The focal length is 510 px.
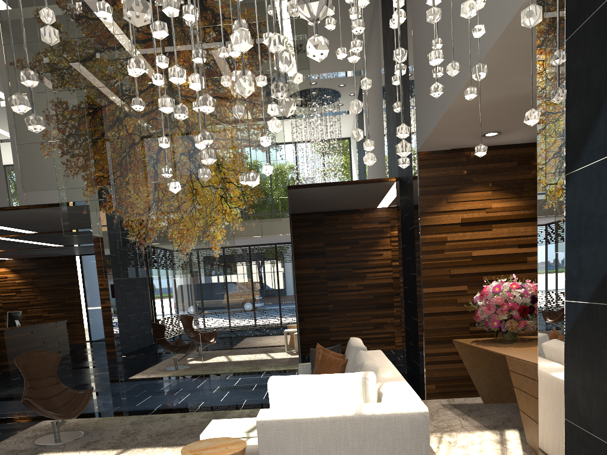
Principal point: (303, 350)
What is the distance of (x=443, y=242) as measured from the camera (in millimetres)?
5731

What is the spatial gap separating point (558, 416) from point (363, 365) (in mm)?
1524

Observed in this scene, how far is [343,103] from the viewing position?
271 inches

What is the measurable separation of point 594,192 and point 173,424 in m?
4.66

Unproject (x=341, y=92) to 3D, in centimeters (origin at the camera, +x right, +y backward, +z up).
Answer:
(51, -686, 346)

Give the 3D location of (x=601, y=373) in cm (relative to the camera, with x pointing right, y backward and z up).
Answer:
(121, -206, -9)

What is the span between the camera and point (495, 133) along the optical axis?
201 inches

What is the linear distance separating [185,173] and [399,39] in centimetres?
532

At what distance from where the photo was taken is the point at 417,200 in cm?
577

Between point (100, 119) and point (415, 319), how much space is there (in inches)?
178

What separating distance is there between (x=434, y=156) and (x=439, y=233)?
0.82m

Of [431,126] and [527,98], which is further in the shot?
[431,126]

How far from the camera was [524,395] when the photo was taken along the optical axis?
4.11 metres

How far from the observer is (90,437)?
17.5ft

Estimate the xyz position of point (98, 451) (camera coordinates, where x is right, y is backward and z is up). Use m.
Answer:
(-1.95, -4.85, -0.96)

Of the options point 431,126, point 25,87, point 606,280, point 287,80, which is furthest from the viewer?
point 287,80

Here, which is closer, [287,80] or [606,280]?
[606,280]

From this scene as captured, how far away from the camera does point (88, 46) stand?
237 inches

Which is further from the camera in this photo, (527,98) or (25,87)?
(25,87)

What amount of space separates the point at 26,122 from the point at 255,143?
5.43m

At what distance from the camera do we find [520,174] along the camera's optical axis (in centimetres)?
560

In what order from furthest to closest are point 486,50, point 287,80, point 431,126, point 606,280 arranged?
point 287,80
point 431,126
point 486,50
point 606,280

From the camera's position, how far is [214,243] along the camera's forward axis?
23.6 ft
